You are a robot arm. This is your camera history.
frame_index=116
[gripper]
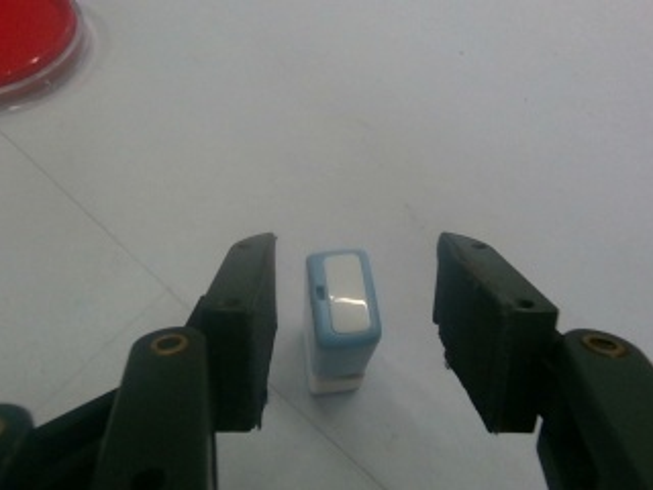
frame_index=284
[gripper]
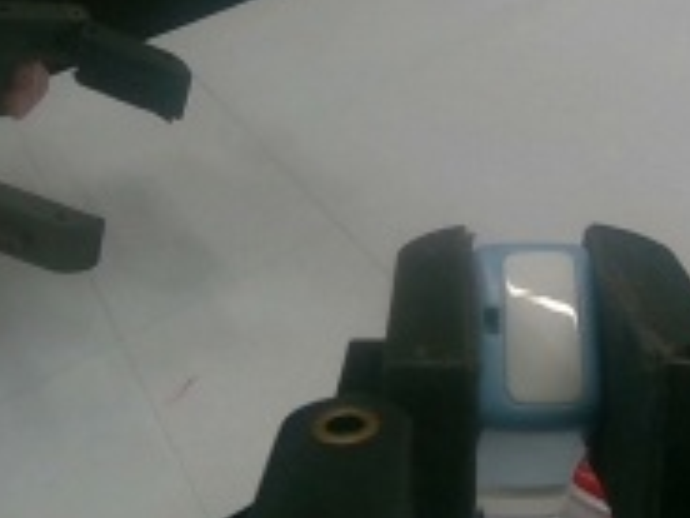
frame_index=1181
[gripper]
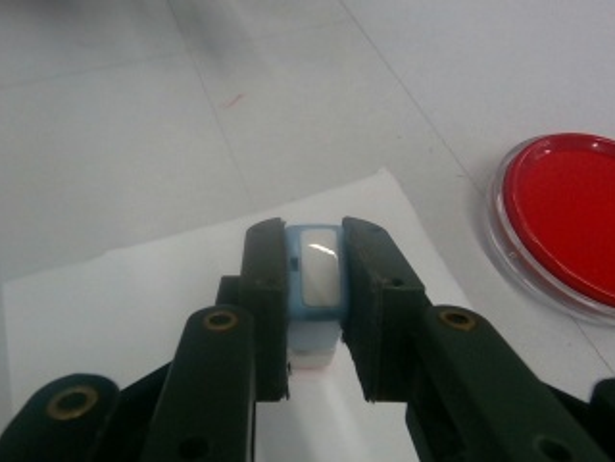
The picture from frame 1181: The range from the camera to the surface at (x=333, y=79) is 8.0 inches.
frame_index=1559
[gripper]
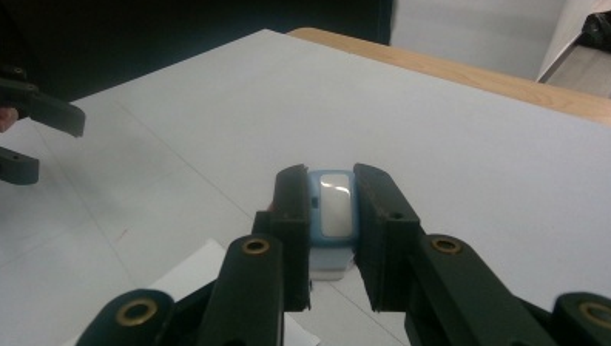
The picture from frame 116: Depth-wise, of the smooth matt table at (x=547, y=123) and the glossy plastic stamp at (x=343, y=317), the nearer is the glossy plastic stamp.
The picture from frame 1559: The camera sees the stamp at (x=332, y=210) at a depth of 3.6 inches.
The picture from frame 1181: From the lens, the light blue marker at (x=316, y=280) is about 3.6 inches away.
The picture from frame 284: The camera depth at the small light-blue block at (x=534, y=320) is 3.5 inches.
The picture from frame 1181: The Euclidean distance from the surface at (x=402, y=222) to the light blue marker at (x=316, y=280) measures 3.3 inches.
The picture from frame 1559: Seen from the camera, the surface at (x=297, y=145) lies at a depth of 13.0 inches.
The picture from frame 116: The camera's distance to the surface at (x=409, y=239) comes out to 6.9 inches.
